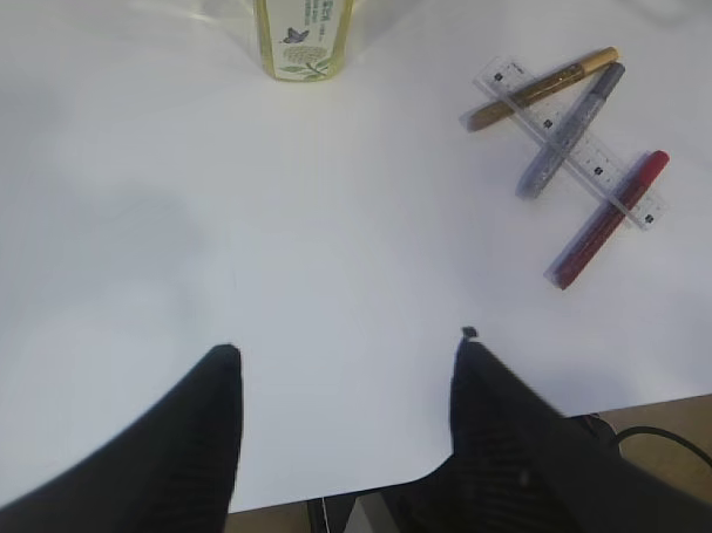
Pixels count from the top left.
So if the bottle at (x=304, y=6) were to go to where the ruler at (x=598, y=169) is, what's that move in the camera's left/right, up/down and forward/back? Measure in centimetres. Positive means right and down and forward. +21.6, +7.8, +11.6
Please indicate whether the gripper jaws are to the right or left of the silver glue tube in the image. left
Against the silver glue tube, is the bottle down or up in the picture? up
